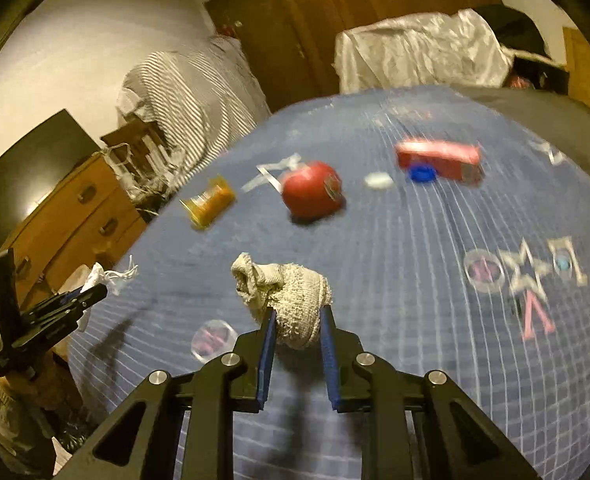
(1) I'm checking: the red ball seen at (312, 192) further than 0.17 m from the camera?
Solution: Yes.
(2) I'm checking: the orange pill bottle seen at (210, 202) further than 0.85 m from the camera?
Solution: No.
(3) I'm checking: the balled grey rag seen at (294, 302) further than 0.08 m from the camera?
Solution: Yes.
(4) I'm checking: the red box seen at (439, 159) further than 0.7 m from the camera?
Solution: No.
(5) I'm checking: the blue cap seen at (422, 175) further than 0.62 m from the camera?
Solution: No.
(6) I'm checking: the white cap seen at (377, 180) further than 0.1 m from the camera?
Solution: Yes.
